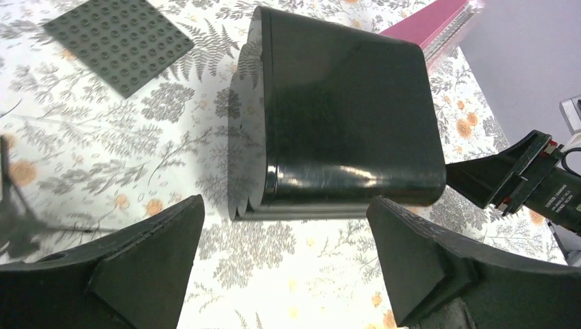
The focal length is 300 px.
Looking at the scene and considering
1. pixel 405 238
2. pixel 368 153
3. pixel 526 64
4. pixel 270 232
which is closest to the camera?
pixel 405 238

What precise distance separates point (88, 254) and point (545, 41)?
0.812 m

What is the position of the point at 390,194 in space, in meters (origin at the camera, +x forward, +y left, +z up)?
(0.273, -0.091, -0.025)

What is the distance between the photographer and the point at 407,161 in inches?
11.00

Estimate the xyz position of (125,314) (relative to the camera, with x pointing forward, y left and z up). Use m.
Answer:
(0.079, 0.045, -0.040)

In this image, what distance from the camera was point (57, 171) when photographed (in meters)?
0.335

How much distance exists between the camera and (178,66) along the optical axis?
1.375 feet

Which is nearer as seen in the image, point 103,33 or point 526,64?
point 103,33

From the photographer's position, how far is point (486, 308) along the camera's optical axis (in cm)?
6.4

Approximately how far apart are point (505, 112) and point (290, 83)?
638 millimetres

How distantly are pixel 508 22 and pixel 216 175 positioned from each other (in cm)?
69.5

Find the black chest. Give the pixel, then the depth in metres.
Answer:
[346, 116], 0.267 metres

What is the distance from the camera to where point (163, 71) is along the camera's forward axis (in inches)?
16.13

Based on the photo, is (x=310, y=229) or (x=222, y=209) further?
(x=310, y=229)

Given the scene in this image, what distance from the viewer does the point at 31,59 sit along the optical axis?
35.5cm

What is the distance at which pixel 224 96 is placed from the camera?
0.432 meters

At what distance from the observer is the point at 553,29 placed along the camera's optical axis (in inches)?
22.52

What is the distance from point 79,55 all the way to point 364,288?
49.8 centimetres
